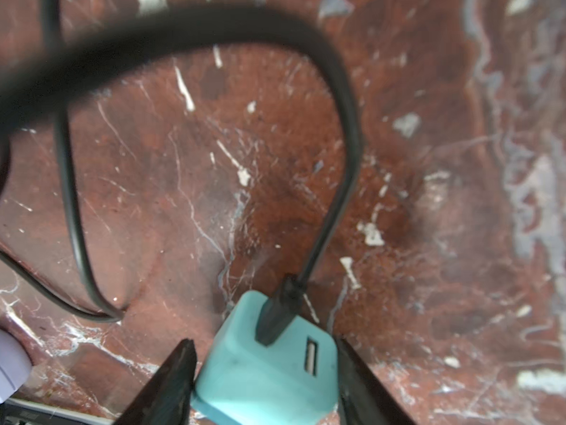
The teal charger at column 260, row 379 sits 2.1cm from the gripper's fingertips.
